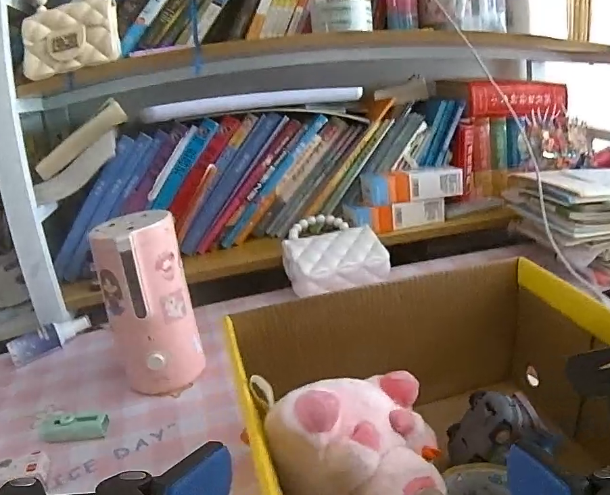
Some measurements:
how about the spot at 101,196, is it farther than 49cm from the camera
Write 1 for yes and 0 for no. 1
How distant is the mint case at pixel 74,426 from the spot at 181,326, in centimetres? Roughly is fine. 14cm
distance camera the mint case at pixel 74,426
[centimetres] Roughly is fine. 41cm
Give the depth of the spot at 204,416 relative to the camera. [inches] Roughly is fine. 17in
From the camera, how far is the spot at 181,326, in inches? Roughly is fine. 19in
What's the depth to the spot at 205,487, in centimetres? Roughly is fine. 12cm
